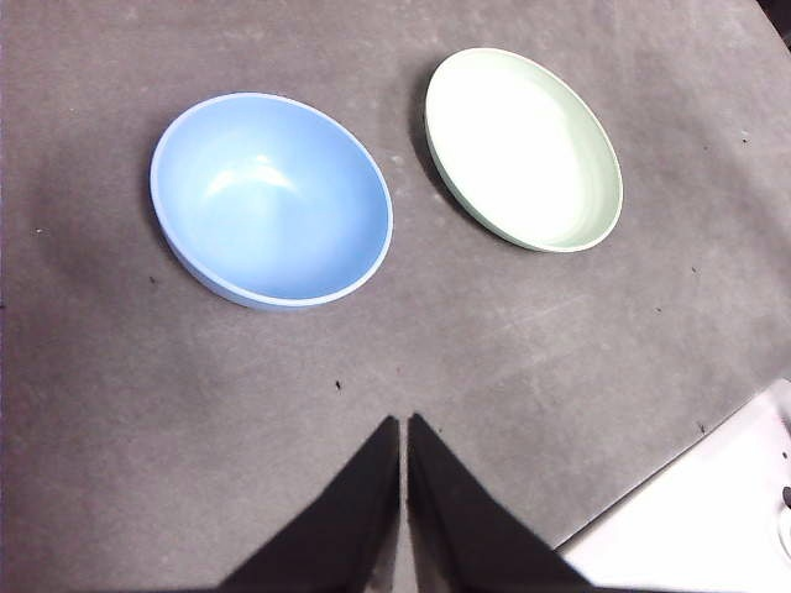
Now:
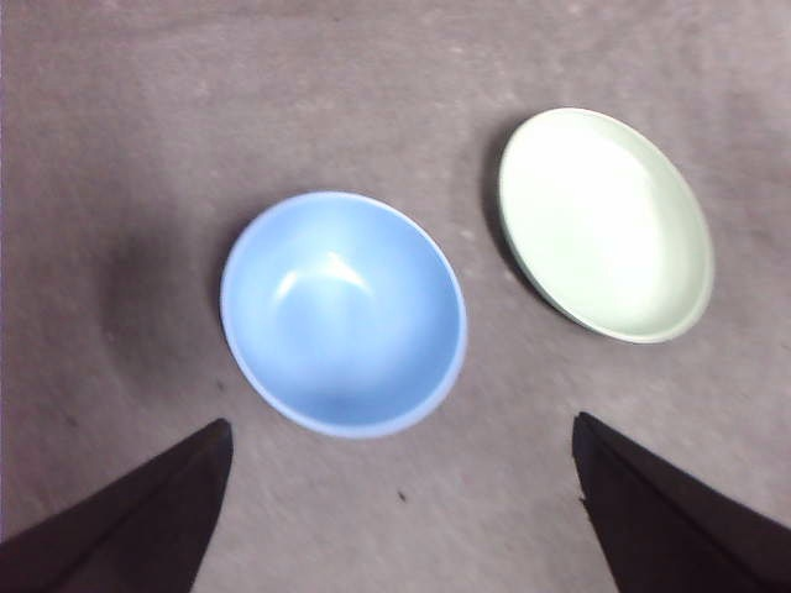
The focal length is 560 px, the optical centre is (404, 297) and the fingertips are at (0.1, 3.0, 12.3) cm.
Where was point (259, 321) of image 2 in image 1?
[191, 209]
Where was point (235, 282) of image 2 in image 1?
[163, 168]
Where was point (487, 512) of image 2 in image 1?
[421, 400]
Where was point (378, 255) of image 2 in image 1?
[308, 159]
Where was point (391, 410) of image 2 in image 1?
[323, 289]
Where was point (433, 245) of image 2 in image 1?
[360, 146]
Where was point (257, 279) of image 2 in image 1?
[187, 172]
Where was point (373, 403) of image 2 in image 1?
[306, 288]
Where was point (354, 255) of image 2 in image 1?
[283, 159]
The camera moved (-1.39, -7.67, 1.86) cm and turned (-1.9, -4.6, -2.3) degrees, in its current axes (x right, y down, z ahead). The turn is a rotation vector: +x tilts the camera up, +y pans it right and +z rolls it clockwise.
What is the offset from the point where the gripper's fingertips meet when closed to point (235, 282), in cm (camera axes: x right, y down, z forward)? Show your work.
Match in image 1: (163, 168)
Lens distortion: small
Corrected for the turn = (163, 168) rotated by (1.9, 4.6, 2.3) degrees = (218, 144)
Shift in y = 144 − 282 = -138 px
Pixels from centre = 144 − 297 = -153 px
Depth = (focal length × move down − pixels from centre × move ahead) / shift = (560 × (-7.67) − (-153) × 1.86) / (-138) = (-4295.2 − (-284.58)) / (-138) = -4010.62 / (-138) = 29.1 cm
Right of the camera = (x − centre x) × depth / focal length = (235 − 404) × 29.1 / 560 = -8.8 cm
Down from the camera = (y − centre y) × depth / focal length = (282 − 297) × 29.1 / 560 = -0.8 cm
Offset = (right, down, depth) − fingertips = (-8.8, -0.8, 29.1) − (0.1, 3.0, 12.3) = (-8.9, -3.8, 16.8) cm
Would closing now pinch that exact spot? no
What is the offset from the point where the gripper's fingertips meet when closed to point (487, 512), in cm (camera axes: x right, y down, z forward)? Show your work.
Match in image 1: (421, 400)
Lens distortion: small
Corrected for the turn = (421, 400) rotated by (1.9, 4.6, 2.3) degrees = (462, 383)
Shift in y = 383 − 512 = -129 px
Pixels from centre = 383 − 297 = 86 px
Depth = (focal length × move down − pixels from centre × move ahead) / shift = (560 × (-7.67) − 86 × 1.86) / (-129) = (-4295.2 − 159.96) / (-129) = -4455.16 / (-129) = 34.5 cm
Right of the camera = (x − centre x) × depth / focal length = (487 − 404) × 34.5 / 560 = 5.1 cm
Down from the camera = (y − centre y) × depth / focal length = (512 − 297) × 34.5 / 560 = 13.2 cm
Offset = (right, down, depth) − fingertips = (5.1, 13.2, 34.5) − (0.1, 3.0, 12.3) = (5.0, 10.2, 22.2) cm
Would closing now pinch that exact spot? no
